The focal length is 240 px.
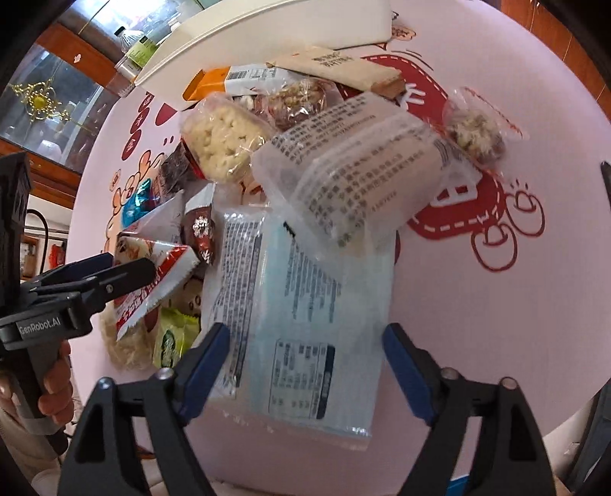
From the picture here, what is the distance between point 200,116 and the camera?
169 millimetres

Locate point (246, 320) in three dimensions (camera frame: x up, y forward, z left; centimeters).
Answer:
(-3.0, 11.7, 3.1)

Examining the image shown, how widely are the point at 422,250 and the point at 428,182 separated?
0.046 metres

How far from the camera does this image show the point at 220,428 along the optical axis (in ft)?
0.499

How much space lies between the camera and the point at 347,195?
0.323ft

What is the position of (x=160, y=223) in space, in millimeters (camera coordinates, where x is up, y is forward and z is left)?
(31, 154, 113)

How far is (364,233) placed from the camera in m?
0.103

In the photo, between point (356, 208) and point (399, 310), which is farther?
point (399, 310)

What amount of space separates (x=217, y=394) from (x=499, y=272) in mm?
190

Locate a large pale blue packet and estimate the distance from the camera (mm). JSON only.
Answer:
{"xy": [301, 305], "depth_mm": 117}

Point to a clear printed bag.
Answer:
(359,168)

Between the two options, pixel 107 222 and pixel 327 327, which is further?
pixel 107 222

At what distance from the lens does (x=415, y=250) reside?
0.441 feet

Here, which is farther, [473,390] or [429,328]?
[429,328]

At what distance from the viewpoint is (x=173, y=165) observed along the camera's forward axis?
18.4 centimetres

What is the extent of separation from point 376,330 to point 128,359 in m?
0.216

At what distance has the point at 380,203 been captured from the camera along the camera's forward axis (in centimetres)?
9.8

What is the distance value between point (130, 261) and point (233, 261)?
0.068 metres

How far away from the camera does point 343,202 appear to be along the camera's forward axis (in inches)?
3.91
